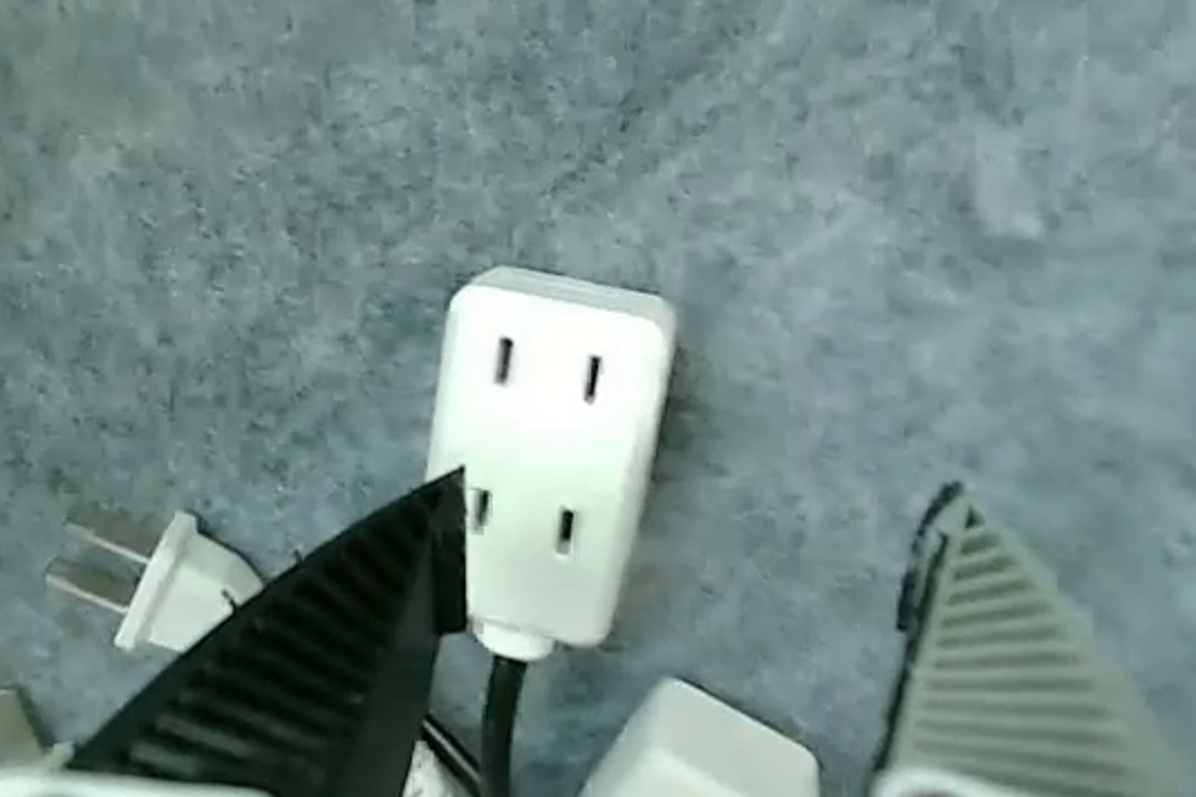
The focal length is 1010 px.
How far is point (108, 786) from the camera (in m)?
0.07
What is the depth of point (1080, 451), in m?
0.14
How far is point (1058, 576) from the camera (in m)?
0.15
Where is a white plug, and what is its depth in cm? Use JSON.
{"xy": [556, 363], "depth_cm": 12.9}
